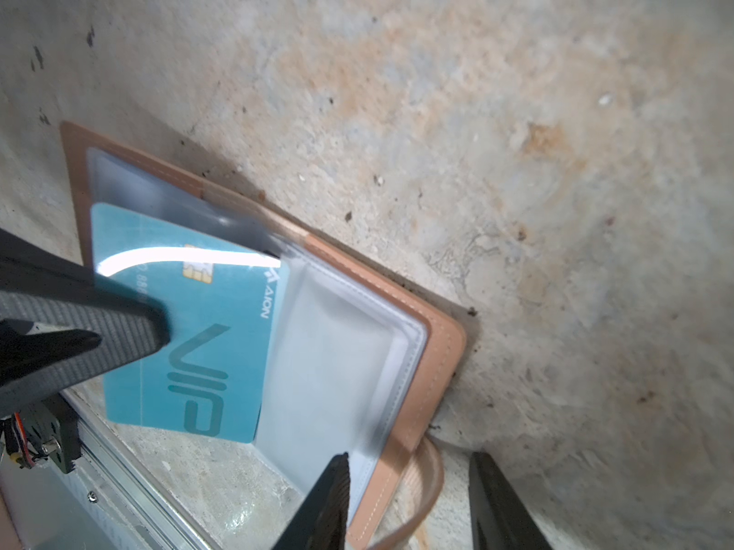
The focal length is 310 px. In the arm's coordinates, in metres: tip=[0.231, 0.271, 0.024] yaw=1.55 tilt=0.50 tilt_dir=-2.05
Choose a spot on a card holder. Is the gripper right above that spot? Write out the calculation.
Card holder: pixel (410, 337)
Going straight down, the gripper lands at: (417, 452)
Offset right in the image ~ -0.002 m
Offset up in the image ~ 0.038 m
Image right, in the arm's axes = (cos(yaw), sin(yaw)) = (cos(1.55), sin(1.55)) = (0.021, 1.000)
Image up, in the arm's axes = (-sin(yaw), cos(yaw)) = (-1.000, 0.021)
Move = offset right * image right + offset up * image up = -0.002 * (0.021, 1.000) + 0.038 * (-1.000, 0.021) = (-0.038, -0.001) m
Target = tip + move = (0.231, 0.271) + (-0.038, -0.001) = (0.193, 0.270) m
Length of the move = sqrt((-0.038)**2 + (-0.001)**2) = 0.038 m
Lined up (within 0.02 m)? 0.038 >= 0.02, so no
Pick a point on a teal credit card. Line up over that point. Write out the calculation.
Teal credit card: pixel (218, 285)
Going straight down, the gripper lands at: (417, 452)
Offset right in the image ~ -0.071 m
Offset up in the image ~ 0.049 m
Image right, in the arm's axes = (cos(yaw), sin(yaw)) = (cos(1.55), sin(1.55)) = (0.021, 1.000)
Image up, in the arm's axes = (-sin(yaw), cos(yaw)) = (-1.000, 0.021)
Move = offset right * image right + offset up * image up = -0.071 * (0.021, 1.000) + 0.049 * (-1.000, 0.021) = (-0.050, -0.070) m
Target = tip + move = (0.231, 0.271) + (-0.050, -0.070) = (0.181, 0.201) m
Length of the move = sqrt((-0.050)**2 + (-0.070)**2) = 0.086 m
Lined up before moving (within 0.02 m)? 0.086 >= 0.02, so no
